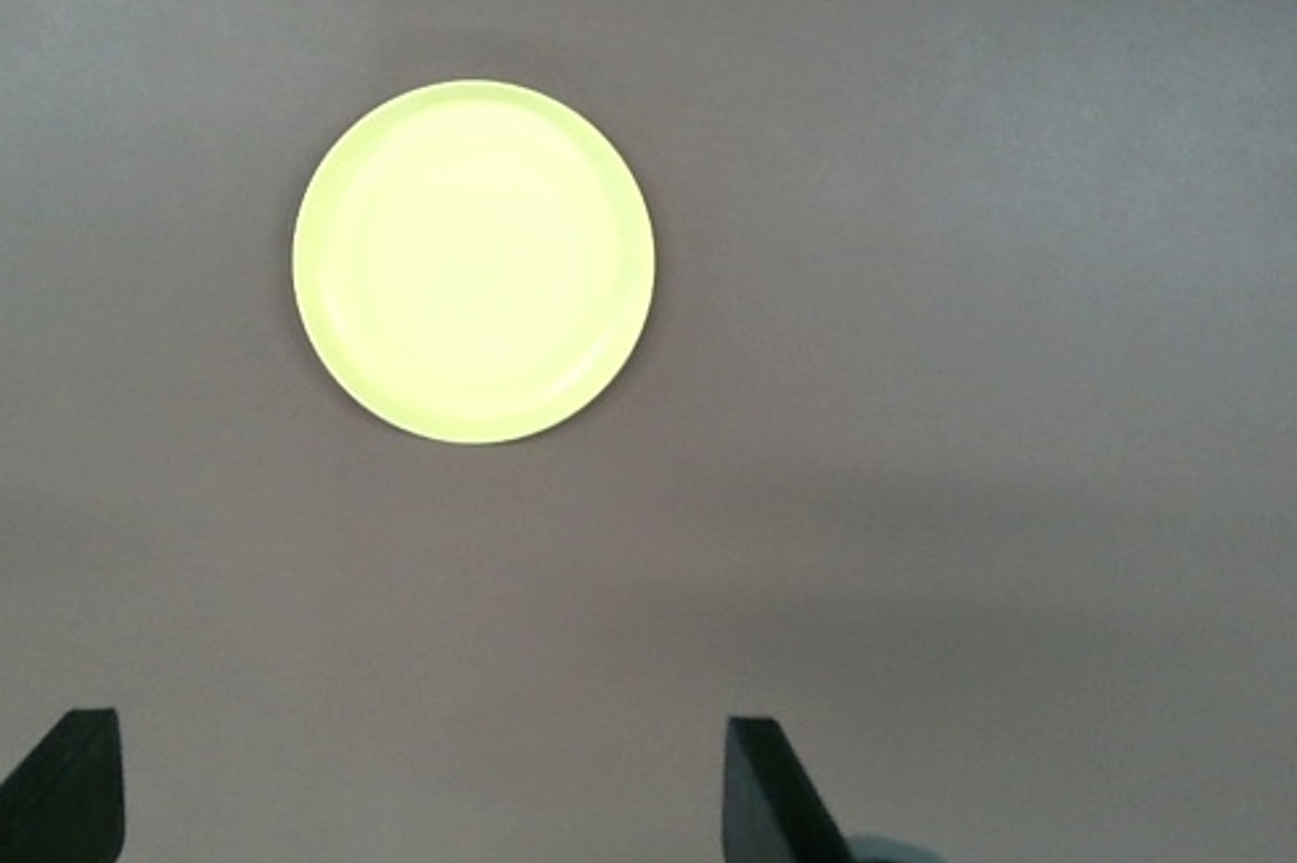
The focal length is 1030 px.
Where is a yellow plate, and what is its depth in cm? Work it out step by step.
Position in the image: (475, 234)
Edge pixels: (473, 80), (473, 440)
Size in pixels = 440 - 80 = 360 px
Actual size ≈ 18.6 cm
Depth = focal length * actual size / size in pixels = 1030 * 18.6 / 360 = 53.2 cm
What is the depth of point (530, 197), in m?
0.530
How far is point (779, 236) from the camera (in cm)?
53.9
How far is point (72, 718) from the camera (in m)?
0.144
